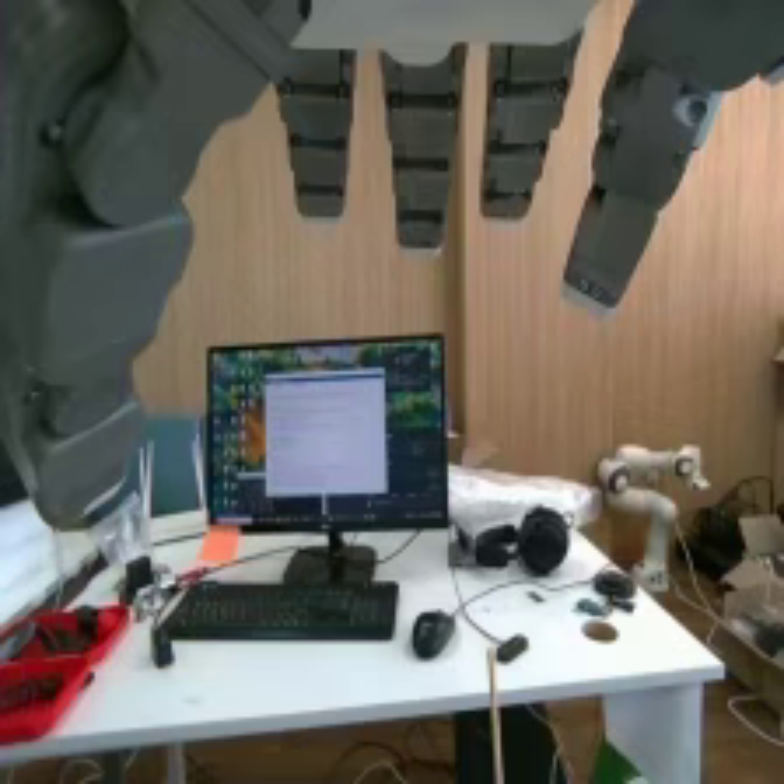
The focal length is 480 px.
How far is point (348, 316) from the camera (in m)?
2.794
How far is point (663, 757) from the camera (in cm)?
76.1
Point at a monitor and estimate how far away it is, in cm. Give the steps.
Pixel: (334, 439)
Edge pixels: (208, 458), (446, 458)
Apparent size = 446 - 208 = 238 px
True size ~ 54.2 cm
Depth = focal length * true size / apparent size = 480 * 54.2 / 238 = 109.3 cm
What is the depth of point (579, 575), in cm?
103.0
